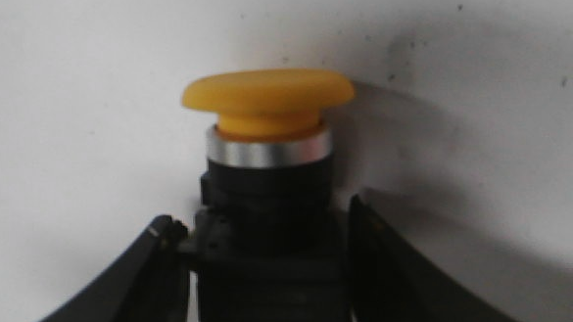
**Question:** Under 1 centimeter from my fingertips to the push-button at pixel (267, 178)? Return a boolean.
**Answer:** false

